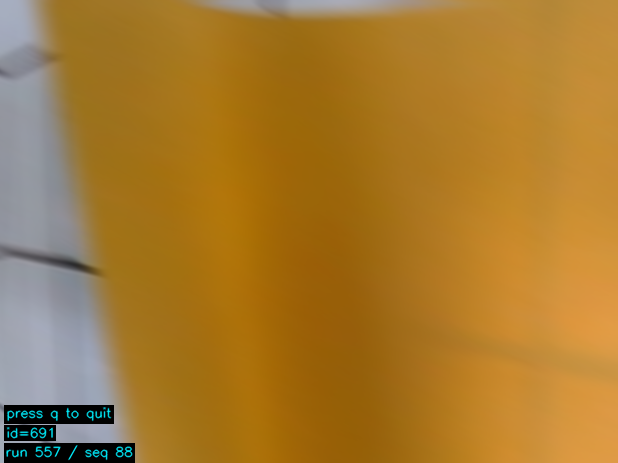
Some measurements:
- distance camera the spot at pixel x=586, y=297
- Approximately 14.3 centimetres
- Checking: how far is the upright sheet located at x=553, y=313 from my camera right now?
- Approximately 15.0 centimetres
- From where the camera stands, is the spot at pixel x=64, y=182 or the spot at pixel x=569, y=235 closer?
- The spot at pixel x=569, y=235
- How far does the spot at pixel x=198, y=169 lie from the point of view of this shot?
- Approximately 14.7 centimetres
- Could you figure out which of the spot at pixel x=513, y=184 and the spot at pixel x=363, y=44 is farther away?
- The spot at pixel x=363, y=44
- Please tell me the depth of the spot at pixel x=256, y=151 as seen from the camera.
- Approximately 17.7 centimetres
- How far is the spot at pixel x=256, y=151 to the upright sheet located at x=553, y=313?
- Approximately 7.1 centimetres
